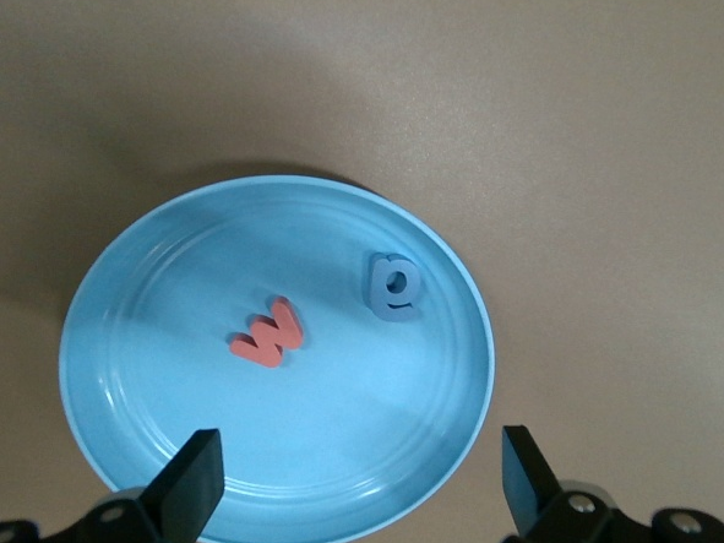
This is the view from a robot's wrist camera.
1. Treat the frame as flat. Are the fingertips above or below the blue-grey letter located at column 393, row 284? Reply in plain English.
The fingertips appear below the blue-grey letter located at column 393, row 284 in the frame.
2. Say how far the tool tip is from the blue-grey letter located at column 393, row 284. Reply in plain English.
I estimate 3.2 in.
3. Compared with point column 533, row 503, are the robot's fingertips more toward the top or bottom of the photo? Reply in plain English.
The robot's fingertips are nearer the top of the photo than point column 533, row 503.
